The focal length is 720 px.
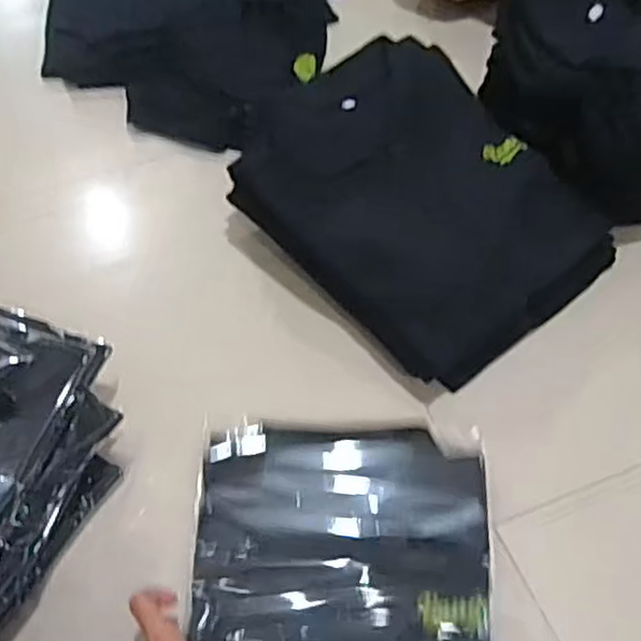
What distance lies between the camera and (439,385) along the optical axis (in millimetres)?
777

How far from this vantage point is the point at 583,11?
32.15 inches

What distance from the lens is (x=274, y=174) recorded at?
0.816m

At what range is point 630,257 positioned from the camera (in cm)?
88.4

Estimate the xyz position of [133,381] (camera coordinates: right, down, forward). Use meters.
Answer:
(-0.199, 0.067, 0.749)

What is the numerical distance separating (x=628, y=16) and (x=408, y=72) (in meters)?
0.226

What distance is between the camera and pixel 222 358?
76.4cm

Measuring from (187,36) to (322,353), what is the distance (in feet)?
1.853

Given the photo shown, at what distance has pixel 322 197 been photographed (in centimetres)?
81.6

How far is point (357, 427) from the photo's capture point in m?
0.726

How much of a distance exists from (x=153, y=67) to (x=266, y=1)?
209 mm

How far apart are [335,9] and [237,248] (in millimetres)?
502

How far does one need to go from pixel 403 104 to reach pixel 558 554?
494 millimetres

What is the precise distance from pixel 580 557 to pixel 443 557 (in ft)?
0.446

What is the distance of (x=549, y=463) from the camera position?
73.4cm

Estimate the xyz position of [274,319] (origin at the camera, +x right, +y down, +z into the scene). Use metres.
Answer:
(-0.052, 0.003, 0.798)

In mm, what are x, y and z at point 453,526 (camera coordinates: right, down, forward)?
(126, 199, 675)

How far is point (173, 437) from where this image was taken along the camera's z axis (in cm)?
70.7
